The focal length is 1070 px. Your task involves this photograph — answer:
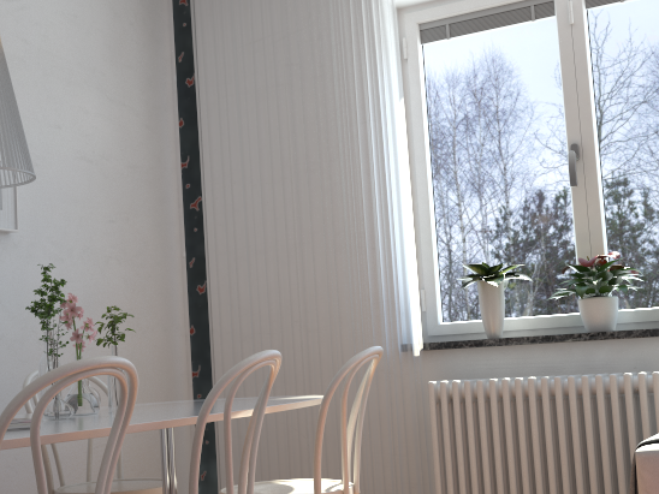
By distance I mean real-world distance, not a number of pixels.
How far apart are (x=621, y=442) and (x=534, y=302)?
828 mm

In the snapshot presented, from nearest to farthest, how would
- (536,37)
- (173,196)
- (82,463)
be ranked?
(82,463), (536,37), (173,196)

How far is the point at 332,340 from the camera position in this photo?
15.0 ft

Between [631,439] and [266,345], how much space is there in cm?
162

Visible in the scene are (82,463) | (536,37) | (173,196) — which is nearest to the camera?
(82,463)

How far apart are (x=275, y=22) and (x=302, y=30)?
0.48 feet

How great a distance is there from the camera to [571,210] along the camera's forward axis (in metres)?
4.52

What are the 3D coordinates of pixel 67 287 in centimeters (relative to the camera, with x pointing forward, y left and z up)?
(428, 107, -17)

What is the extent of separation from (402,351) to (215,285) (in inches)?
38.2

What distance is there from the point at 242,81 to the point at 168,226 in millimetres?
761

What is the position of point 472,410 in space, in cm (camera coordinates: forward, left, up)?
(415, -54, -63)

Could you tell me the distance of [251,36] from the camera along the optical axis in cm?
485

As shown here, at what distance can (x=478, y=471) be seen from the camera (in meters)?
4.16

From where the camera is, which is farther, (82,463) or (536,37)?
(536,37)

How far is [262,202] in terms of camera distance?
478 centimetres

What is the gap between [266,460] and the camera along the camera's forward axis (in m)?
4.70

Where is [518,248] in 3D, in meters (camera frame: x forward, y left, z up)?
(4.60, -0.80, -0.01)

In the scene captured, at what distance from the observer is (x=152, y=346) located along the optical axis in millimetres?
4767

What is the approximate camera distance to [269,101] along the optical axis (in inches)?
189

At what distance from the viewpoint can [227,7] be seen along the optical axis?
4.94 m

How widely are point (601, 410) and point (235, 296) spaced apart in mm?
1707

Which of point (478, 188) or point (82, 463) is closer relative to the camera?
point (82, 463)

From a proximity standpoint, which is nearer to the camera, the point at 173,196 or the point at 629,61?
the point at 629,61
